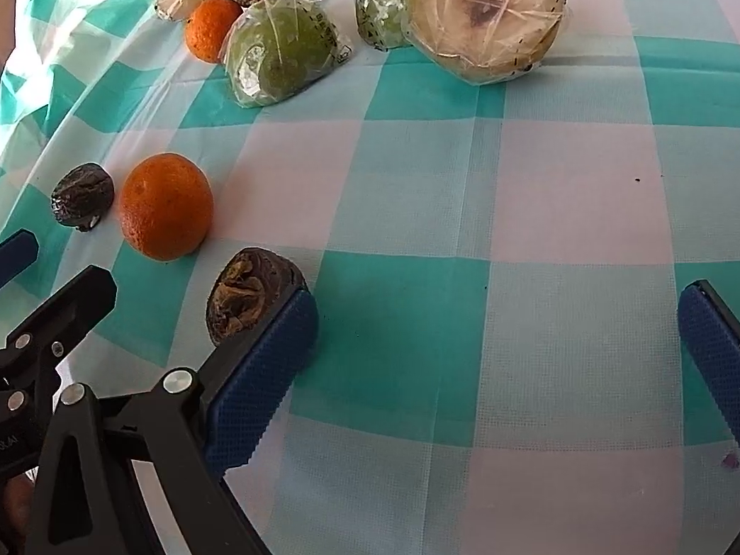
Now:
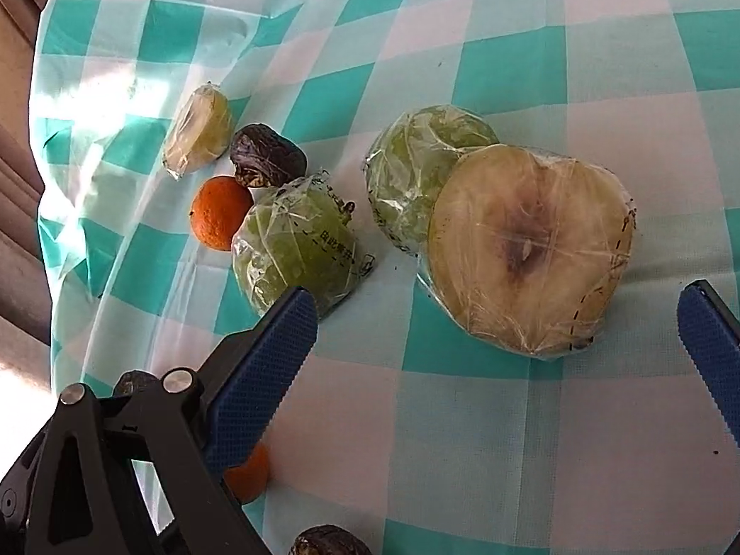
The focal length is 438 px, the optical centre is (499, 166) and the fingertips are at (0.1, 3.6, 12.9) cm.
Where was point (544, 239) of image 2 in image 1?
[499, 3]
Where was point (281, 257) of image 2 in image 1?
[280, 24]
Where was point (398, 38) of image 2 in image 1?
out of view
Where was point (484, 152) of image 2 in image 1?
out of view
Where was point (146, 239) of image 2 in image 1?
[117, 76]
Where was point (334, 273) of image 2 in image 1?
[319, 47]
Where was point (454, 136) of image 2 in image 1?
out of view
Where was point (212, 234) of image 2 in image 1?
[206, 36]
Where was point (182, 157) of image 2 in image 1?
out of view
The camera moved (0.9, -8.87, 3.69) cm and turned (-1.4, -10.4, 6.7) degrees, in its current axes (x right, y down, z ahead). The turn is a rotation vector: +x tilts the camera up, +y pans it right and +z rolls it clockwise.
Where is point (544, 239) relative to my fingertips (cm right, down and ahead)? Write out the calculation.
Match in image 1: (499, 3)
Lens distortion: small
Without the rotation = (499, 3) rotated by (1.4, 10.4, -6.7) degrees = (559, -15)
Parallax in y = -15 - 239 = -254 px
Pixels from centre = -15 - 166 = -181 px
Depth = (focal length × move down - pixels from centre × move ahead) / parallax = (438 × (-8.87) - (-181) × 3.69) / (-254) = (-3885.06 - (-667.89)) / (-254) = -3217.17 / (-254) = 12.7 cm
Right of the camera = (x - centre x) × depth / focal length = (544 - 499) × 12.7 / 438 = 1.3 cm
Down from the camera = (y - centre y) × depth / focal length = (239 - 166) × 12.7 / 438 = 2.1 cm
Offset = (right, down, depth) - fingertips = (1.3, 2.1, 12.7) - (0.1, 3.6, 12.9) = (1.2, -1.5, -0.2) cm
If I closed now, would that point be between the fingertips? maybe
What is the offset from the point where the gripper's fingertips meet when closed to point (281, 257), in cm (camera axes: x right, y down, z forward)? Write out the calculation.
Match in image 1: (280, 24)
Lens distortion: too large to triangulate
Depth by eye ≈ 14.2 cm
Right of the camera ≈ -7.9 cm
Down from the camera ≈ 3.3 cm
Offset = (right, down, depth) - fingertips = (-7.9, 3.3, 14.2) - (0.1, 3.6, 12.9) = (-8.0, -0.3, 1.3) cm
If I closed now, would that point be between the fingertips? no
